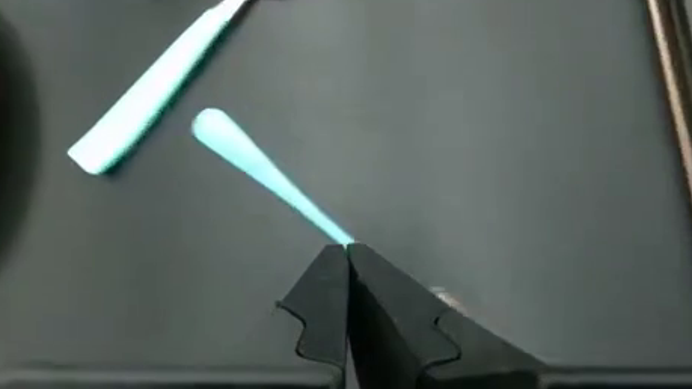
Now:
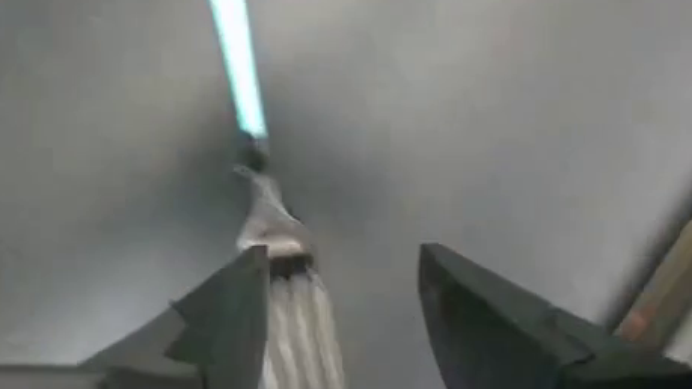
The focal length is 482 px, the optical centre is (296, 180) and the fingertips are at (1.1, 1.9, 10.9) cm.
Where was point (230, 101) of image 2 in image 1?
[320, 230]
